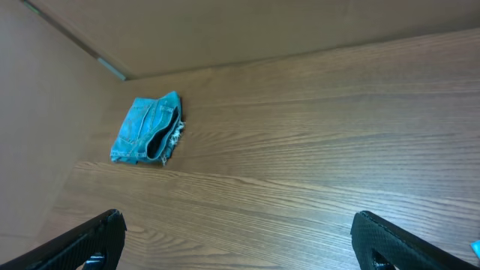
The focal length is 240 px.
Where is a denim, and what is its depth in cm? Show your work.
Pixel: (152, 126)
Endpoints: (136, 163), (166, 94)
Size in the image = sqrt((166 - 136)^2 + (163 - 94)^2) = 75 px
Physical size ≈ 23.1 cm
Depth = focal length * physical size / size in the image = 240 * 23.1 / 75 = 73.9 cm
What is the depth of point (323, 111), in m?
0.57
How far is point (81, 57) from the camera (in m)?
0.93
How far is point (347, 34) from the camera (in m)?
0.60
